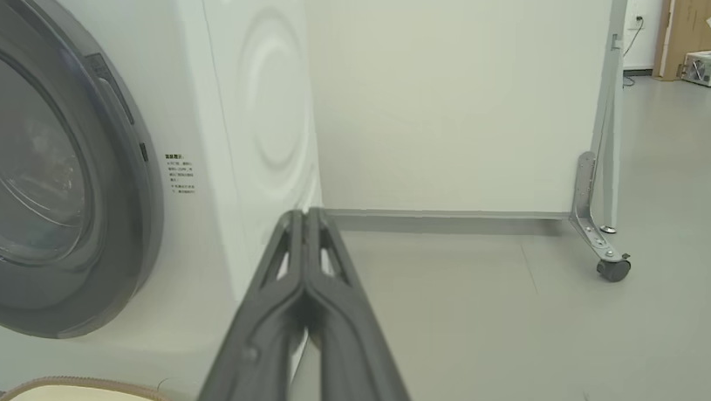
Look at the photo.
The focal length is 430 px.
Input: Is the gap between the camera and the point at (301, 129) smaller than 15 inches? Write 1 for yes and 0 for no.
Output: 0
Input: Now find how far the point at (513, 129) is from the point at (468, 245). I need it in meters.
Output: Somewhere around 0.29 meters.
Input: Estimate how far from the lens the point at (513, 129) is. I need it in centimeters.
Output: The depth is 99 centimeters.
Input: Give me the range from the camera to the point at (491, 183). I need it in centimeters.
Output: Looks like 105 centimeters.
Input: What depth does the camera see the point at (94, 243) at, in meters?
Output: I'd say 0.47 meters.
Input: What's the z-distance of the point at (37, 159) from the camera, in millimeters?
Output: It's roughly 490 millimeters from the lens.
